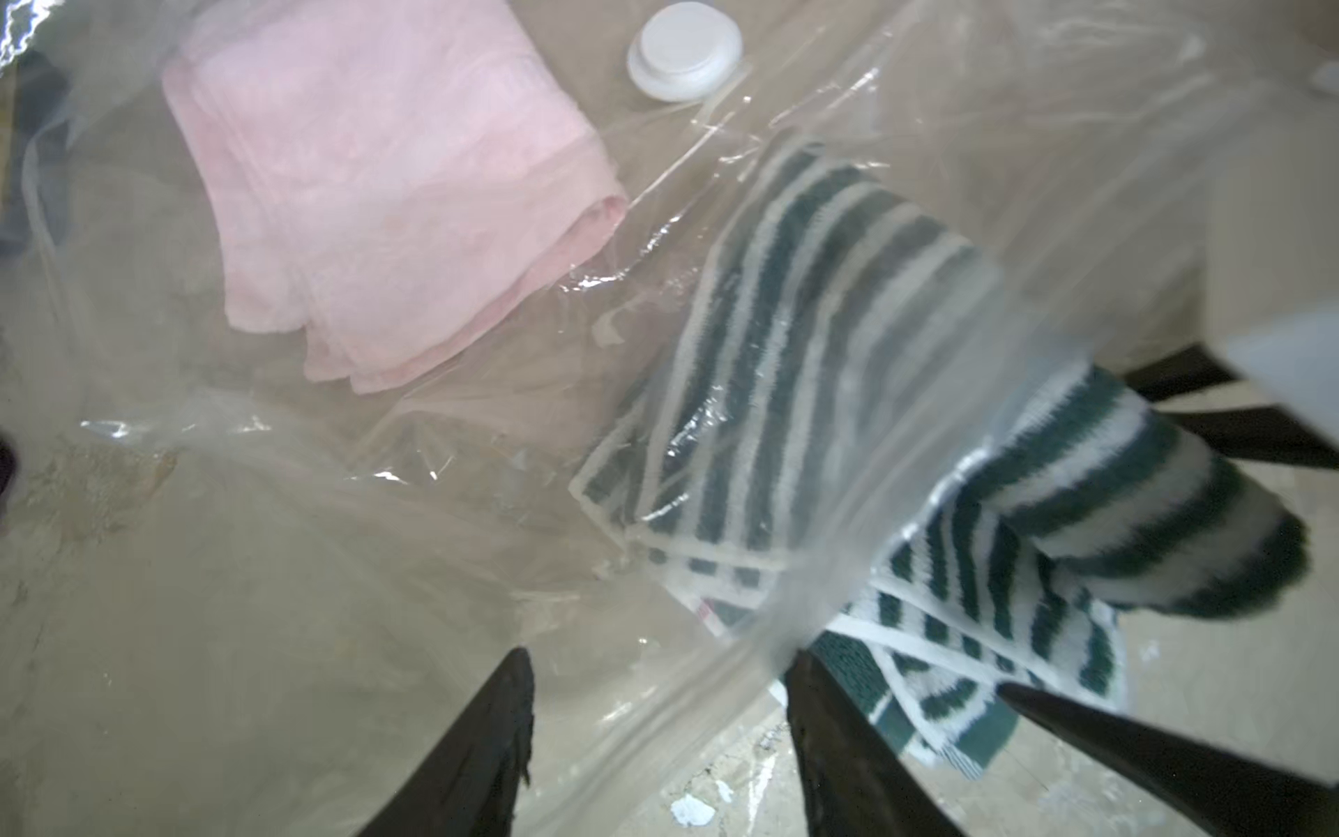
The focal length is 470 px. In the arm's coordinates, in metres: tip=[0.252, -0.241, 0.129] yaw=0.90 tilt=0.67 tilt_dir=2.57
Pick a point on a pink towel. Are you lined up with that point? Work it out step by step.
Pink towel: at (406, 169)
Where the gripper would land if lowered vertically: (688, 586)
Gap right in the image: about -0.121 m
Gap up in the image: about 0.172 m
Image right, in the arm's axes = (cos(yaw), sin(yaw)) = (cos(0.90), sin(0.90)) = (0.622, 0.783)
Image up, in the arm's axes = (-sin(yaw), cos(yaw)) = (-0.783, 0.622)
Move = gap right * image right + gap up * image up = -0.121 * (0.622, 0.783) + 0.172 * (-0.783, 0.622) = (-0.210, 0.012) m
Target = tip + move = (0.252, -0.241) + (-0.210, 0.012) = (0.042, -0.229) m
Length of the move = sqrt((-0.210)^2 + 0.012^2) = 0.210 m
Lined up (within 0.02 m)? 0.210 >= 0.02, so no
